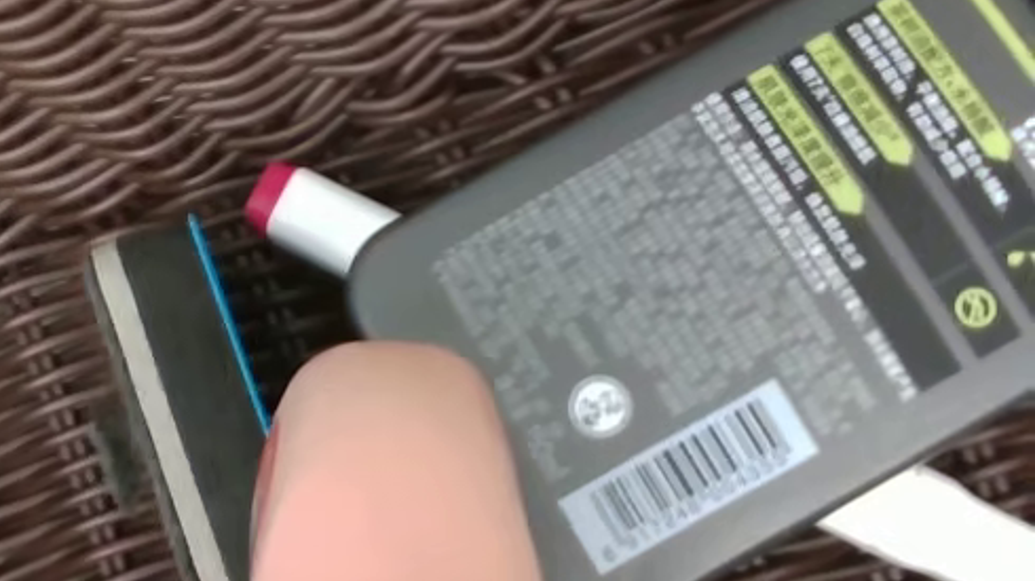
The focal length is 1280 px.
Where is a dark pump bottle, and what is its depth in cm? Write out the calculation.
Location: (698, 305)
Edge pixels: (650, 85), (874, 485)
Apparent span = √((874 - 650)² + (485 - 85)²) = 458 px
True span ≈ 6.1 cm
Distance from the camera = focal length × true span / apparent span = 1280 × 6.1 / 458 = 17.0 cm
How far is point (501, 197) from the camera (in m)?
0.176
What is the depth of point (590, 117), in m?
0.178
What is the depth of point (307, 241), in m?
0.218
